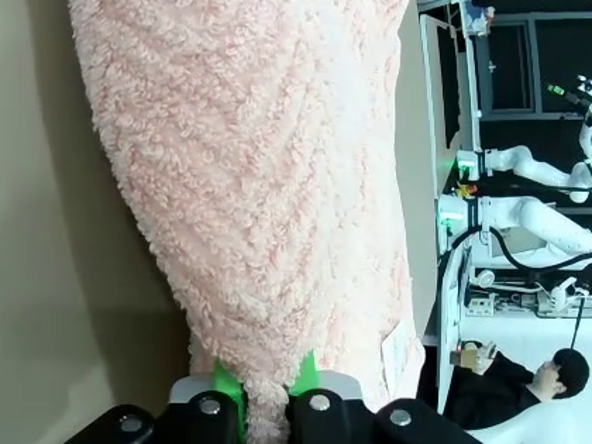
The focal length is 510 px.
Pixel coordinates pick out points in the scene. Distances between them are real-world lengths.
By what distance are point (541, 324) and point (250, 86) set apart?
4731mm

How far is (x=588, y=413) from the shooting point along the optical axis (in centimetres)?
314.6

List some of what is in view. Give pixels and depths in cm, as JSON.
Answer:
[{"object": "pink terry", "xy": [257, 157], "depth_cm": 11.4}]

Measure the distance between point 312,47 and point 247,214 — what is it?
0.042 meters

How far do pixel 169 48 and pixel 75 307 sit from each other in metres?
0.077

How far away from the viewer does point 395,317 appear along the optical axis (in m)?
0.233

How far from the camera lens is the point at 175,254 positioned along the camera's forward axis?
11.6cm

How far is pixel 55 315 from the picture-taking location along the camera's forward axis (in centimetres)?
12.6

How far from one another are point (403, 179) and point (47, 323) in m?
0.484

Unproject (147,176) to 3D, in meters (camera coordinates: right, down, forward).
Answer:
(-0.034, -0.010, 0.112)

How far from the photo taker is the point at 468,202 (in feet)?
5.808

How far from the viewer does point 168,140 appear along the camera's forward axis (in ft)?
0.362

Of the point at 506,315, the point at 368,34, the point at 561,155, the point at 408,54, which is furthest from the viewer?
the point at 506,315

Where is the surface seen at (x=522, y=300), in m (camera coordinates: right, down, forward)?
(2.123, 0.745, 4.433)

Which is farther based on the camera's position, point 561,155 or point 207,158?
point 561,155

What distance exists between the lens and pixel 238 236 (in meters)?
0.116

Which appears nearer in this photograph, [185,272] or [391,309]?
[185,272]

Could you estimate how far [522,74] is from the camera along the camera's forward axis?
3.913 m
